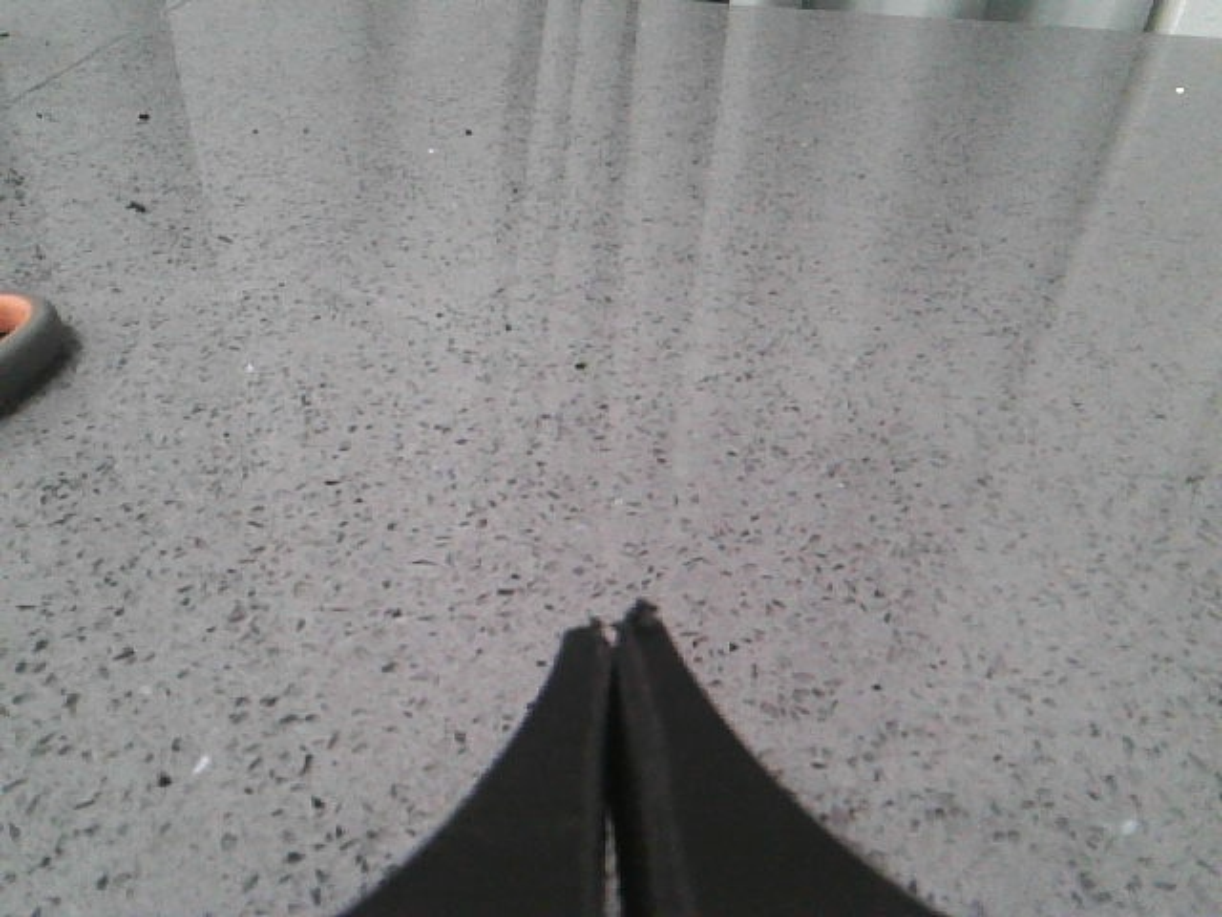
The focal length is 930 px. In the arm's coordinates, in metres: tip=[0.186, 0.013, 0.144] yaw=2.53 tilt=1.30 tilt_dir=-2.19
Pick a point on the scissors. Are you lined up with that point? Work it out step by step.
Scissors: pixel (27, 344)
Where the gripper would land if lowered straight down: (619, 868)
Offset right in the picture ≈ -0.139 m
Offset up in the picture ≈ 0.122 m
Picture right, in the arm's axes = (cos(yaw), sin(yaw)) = (cos(2.53), sin(2.53)) = (-0.819, 0.574)
Picture up, in the arm's axes = (-sin(yaw), cos(yaw)) = (-0.574, -0.819)
Move = offset right × picture right + offset up × picture up = -0.139 × (-0.819, 0.574) + 0.122 × (-0.574, -0.819) = (0.044, -0.180) m
New position = tip + move = (0.186, 0.013) + (0.044, -0.180) = (0.230, -0.167) m
Length of the move = √(0.044² + (-0.180)²) = 0.185 m
Lined up (within 0.02 m)? 0.185 ≥ 0.02, so no
